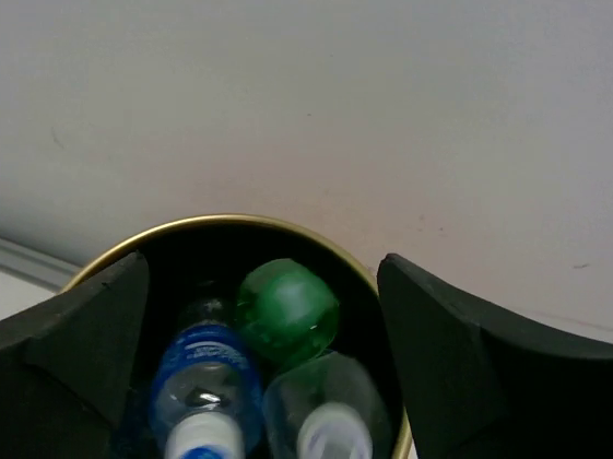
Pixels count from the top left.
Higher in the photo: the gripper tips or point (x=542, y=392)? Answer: the gripper tips
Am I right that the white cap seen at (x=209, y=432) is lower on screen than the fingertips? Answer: yes
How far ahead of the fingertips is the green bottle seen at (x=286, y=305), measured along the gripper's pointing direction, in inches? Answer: 1.5
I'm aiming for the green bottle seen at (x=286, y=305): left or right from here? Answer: right
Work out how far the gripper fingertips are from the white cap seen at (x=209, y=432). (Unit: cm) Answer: 8.6
